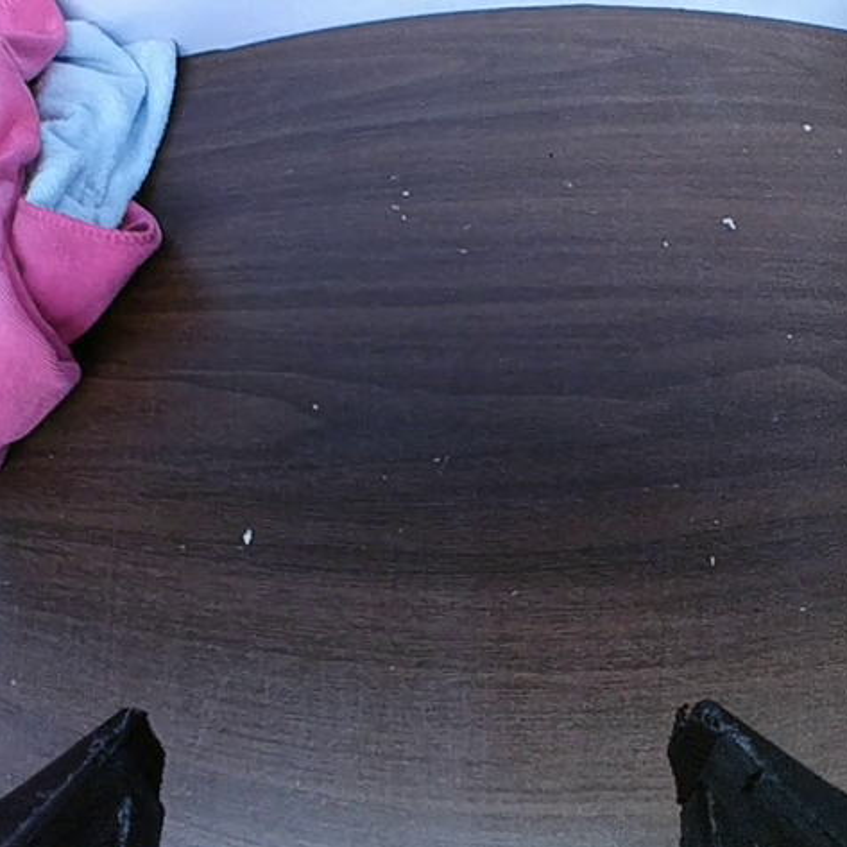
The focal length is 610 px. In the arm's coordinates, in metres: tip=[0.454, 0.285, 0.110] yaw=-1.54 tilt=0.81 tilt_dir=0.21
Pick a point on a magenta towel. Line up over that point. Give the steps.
Magenta towel: at (8, 278)
Where the gripper would land: (473, 705)
Error right in the image ≈ -0.157 m
Error up in the image ≈ 0.141 m
Image right, in the arm's axes = (cos(yaw), sin(yaw)) = (cos(-1.54), sin(-1.54)) = (0.031, -1.000)
Image up, in the arm's axes = (-sin(yaw), cos(yaw)) = (1.000, 0.031)
Move = error right · image right + error up · image up = -0.157 · (0.031, -1.000) + 0.141 · (1.000, 0.031) = (0.136, 0.161) m
Goal = tip + move = (0.454, 0.285) + (0.136, 0.161) = (0.590, 0.446) m
Distance to move = √(0.136² + 0.161²) = 0.211 m
Lined up already (within 0.02 m)? 0.211 ≥ 0.02, so no
